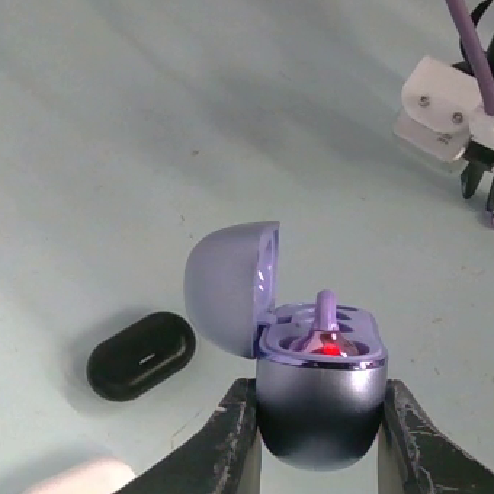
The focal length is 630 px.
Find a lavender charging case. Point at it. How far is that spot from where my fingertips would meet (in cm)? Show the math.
Where the fingertips would meet: at (327, 394), depth: about 14.9 cm
Lavender charging case: at (318, 390), depth: about 12.0 cm
Ahead = object depth - fingertip depth = 12.0 - 14.9 = -2.9 cm
Right of the fingertips: about -0.1 cm
Down from the fingertips: about -0.5 cm
Distance = sqrt(ahead^2 + right^2 + down^2) = sqrt((-2.9)^2 + (-0.1)^2 + (-0.5)^2) = 2.9 cm
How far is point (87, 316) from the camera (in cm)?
39.5
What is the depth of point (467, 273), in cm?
45.7
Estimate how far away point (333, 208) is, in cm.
46.0
